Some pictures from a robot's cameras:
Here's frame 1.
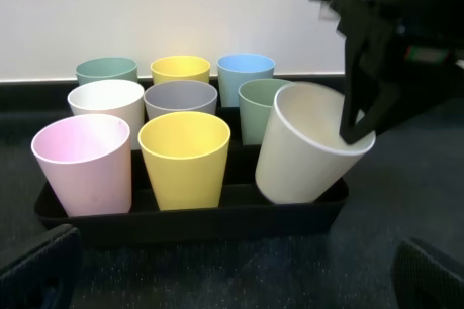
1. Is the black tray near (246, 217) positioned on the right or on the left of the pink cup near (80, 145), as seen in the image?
Right.
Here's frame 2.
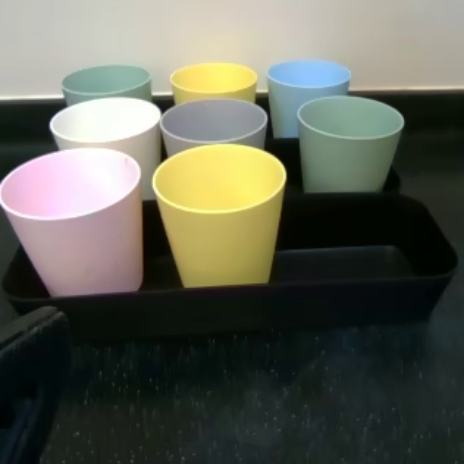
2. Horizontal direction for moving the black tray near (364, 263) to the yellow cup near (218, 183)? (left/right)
Left.
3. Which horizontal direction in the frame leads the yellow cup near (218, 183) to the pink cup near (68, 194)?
Left.
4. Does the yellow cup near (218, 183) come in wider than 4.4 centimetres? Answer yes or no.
Yes.
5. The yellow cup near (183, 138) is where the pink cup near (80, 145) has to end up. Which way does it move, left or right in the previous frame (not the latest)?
Right.
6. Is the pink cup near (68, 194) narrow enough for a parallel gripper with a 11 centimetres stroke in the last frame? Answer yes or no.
Yes.
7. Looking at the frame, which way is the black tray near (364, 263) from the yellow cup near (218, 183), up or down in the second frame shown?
Down.
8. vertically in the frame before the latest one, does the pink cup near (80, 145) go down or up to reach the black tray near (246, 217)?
Down.
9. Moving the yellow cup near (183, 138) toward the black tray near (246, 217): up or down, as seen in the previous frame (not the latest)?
Down.
